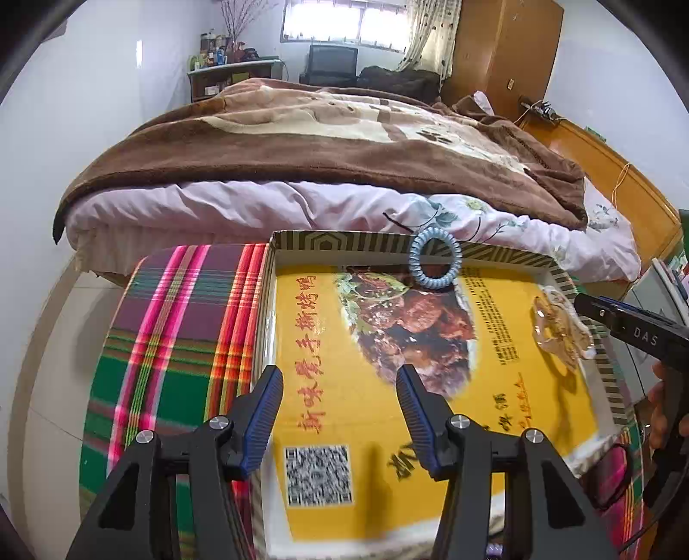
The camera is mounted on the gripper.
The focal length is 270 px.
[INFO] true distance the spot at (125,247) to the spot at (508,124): 185.0 centimeters
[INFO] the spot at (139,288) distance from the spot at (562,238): 83.0 centimeters
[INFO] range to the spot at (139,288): 19.5 centimeters
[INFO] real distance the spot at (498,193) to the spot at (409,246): 53.5 centimeters
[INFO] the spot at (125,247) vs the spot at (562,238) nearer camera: the spot at (125,247)
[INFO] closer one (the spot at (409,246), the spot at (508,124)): the spot at (409,246)
